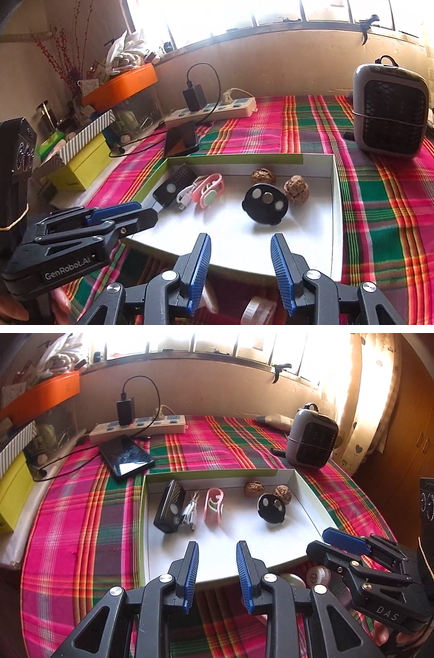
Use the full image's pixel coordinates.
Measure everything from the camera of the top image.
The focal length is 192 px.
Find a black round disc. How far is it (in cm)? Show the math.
Pixel: (265, 203)
Edges: (255, 221), (275, 187)
Size in the image = sqrt((275 - 255)**2 + (221 - 187)**2) = 39 px
Physical size ~ 4.1 cm
Depth = focal length * physical size / size in the image = 192 * 4.1 / 39 = 20.2 cm
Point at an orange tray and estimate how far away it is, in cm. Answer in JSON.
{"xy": [122, 84], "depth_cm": 41.2}
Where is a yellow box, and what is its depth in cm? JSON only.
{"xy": [81, 165], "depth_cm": 36.7}
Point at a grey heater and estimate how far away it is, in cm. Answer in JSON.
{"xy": [389, 112], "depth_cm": 17.6}
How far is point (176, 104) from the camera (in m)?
0.62
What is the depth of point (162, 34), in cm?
46.2
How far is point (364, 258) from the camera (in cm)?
14.0
